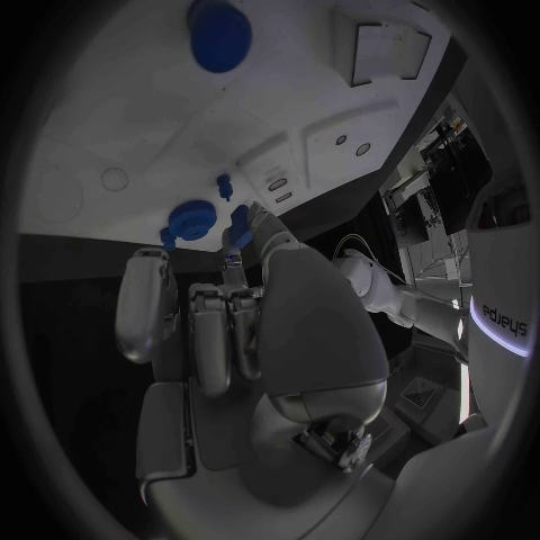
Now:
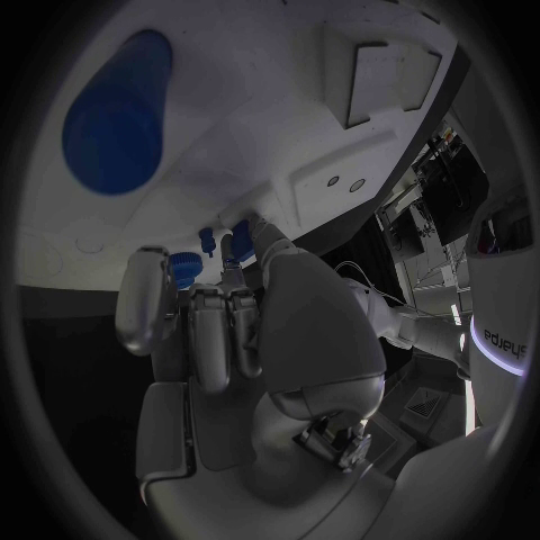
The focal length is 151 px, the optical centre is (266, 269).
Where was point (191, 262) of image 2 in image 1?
[206, 211]
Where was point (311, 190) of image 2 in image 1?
[321, 147]
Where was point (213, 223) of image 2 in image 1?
[231, 169]
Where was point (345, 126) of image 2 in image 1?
[351, 84]
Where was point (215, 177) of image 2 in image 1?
[239, 121]
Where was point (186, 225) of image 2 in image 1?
[206, 169]
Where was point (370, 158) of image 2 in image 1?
[375, 123]
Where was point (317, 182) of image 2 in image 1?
[327, 139]
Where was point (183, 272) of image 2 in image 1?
[197, 220]
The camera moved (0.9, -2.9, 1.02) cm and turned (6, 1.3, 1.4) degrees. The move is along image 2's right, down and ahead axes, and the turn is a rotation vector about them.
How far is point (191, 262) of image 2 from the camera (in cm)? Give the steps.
Same point in image 1: (206, 211)
Lens distortion: too large to triangulate
Depth ≈ 15.6 cm
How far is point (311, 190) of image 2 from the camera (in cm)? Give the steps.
Same point in image 1: (321, 147)
Lens distortion: too large to triangulate
Depth ≈ 13.5 cm
